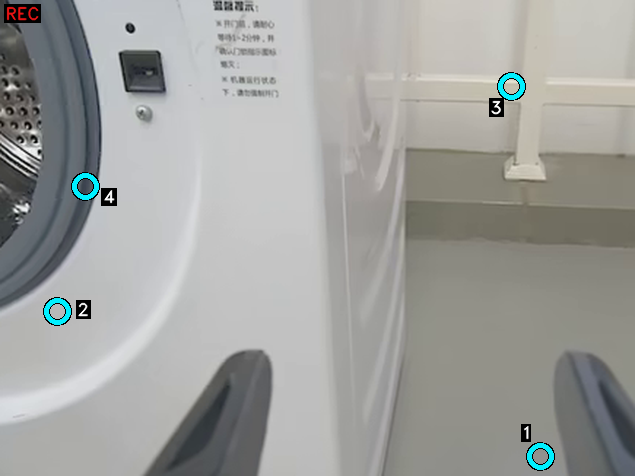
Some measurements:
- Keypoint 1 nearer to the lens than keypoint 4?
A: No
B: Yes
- A
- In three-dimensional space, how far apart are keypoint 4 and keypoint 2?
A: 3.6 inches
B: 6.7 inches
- A
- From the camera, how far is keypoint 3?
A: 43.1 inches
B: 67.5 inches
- A
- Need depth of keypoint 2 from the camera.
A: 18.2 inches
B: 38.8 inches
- A
